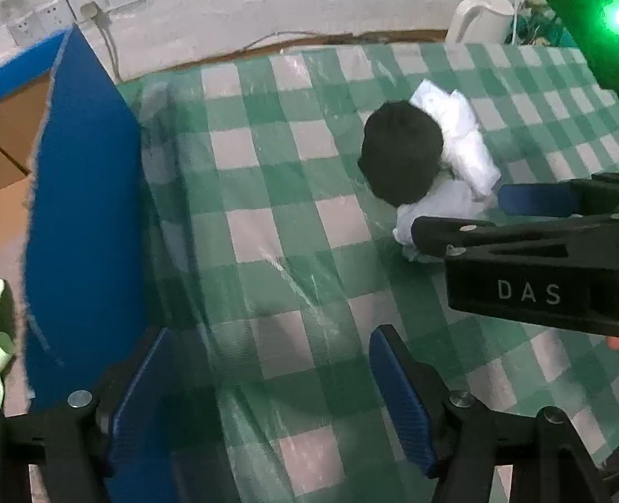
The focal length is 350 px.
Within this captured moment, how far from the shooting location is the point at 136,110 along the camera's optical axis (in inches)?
9.65

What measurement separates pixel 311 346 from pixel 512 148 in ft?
0.815

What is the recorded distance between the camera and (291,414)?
0.175m

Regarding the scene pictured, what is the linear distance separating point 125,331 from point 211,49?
798 mm

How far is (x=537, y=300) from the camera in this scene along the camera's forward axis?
82 millimetres

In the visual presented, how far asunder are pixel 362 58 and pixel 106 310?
0.909ft

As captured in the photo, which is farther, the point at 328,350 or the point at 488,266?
the point at 328,350

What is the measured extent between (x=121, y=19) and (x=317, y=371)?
807 mm

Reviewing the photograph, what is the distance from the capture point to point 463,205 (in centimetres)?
19.5

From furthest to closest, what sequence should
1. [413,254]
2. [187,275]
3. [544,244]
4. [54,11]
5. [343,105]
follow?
[54,11] → [343,105] → [413,254] → [187,275] → [544,244]

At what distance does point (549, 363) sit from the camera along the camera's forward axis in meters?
0.196

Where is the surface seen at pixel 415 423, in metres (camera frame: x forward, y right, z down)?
(0.075, 0.027, 0.042)

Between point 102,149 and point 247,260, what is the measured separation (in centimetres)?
10.8

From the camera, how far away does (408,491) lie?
0.161m

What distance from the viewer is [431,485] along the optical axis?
0.534 ft

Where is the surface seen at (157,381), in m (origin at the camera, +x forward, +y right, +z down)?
(0.091, -0.044, 0.039)

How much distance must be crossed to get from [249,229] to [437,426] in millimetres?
168

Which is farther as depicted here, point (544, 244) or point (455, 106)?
point (455, 106)

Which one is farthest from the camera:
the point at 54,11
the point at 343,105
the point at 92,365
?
the point at 54,11

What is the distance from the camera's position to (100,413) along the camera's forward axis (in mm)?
64

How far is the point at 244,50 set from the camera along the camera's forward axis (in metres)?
0.757

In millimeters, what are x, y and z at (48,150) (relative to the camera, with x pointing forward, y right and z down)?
(110, -107, -41)

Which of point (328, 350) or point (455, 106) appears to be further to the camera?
point (455, 106)
